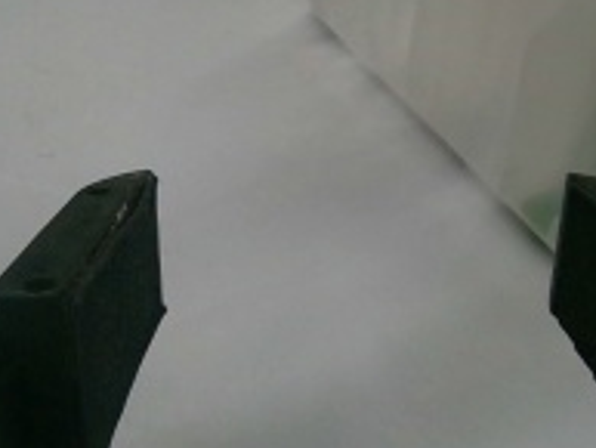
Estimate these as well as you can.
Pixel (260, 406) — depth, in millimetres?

I'd say 178 mm.

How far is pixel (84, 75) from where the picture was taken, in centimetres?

Pixel (84, 75) sits about 26.6 cm away.

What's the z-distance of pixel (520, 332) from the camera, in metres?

About 0.190 m.

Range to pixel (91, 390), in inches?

About 3.0 in from the camera.

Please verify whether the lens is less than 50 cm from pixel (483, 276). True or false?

True.

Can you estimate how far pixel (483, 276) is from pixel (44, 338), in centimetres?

Somewhere around 15.5 cm.

